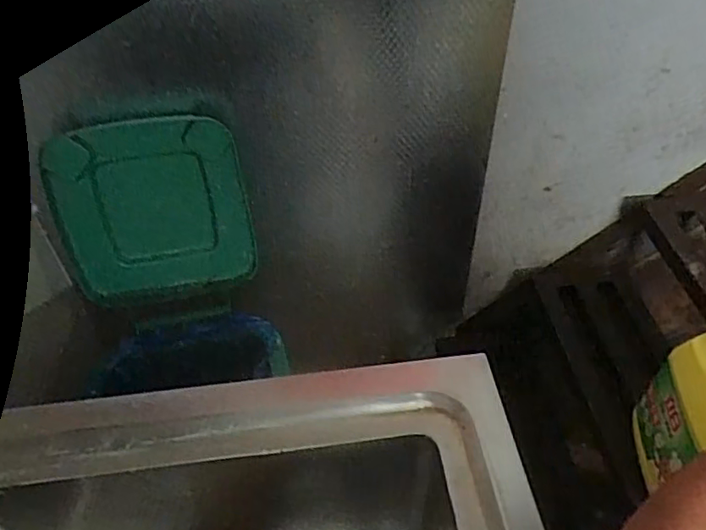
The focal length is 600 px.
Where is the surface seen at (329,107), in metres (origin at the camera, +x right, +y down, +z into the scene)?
(-0.040, -0.273, 1.033)

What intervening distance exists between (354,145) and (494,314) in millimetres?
568

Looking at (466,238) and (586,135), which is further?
(466,238)

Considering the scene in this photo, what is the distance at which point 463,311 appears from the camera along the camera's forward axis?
146.2 centimetres

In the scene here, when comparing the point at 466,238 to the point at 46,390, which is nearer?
the point at 46,390

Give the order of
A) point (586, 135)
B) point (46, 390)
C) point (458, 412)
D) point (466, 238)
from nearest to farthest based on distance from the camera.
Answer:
point (458, 412) < point (46, 390) < point (586, 135) < point (466, 238)

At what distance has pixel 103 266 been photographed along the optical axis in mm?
1108

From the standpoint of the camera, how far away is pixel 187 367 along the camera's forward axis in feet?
3.588

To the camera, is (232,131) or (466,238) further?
(466,238)

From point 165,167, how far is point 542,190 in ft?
2.474

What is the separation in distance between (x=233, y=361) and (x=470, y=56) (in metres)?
0.673

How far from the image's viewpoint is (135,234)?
43.85 inches

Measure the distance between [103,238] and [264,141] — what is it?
34.8 cm

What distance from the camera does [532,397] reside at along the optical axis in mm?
1313

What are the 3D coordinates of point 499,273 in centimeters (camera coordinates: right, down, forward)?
(34.8, 2.1, 141.2)

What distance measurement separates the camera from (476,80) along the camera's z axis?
3.420 feet

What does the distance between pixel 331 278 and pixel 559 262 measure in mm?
522

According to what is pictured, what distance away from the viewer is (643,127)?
1154 millimetres

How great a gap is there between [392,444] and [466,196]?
760mm

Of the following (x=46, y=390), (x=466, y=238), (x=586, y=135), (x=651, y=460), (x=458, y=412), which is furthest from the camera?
(x=466, y=238)

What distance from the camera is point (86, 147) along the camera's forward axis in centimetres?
103.0

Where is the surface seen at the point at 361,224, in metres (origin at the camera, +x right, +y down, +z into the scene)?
(0.019, -0.086, 1.276)

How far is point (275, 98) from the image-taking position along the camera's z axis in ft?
3.266
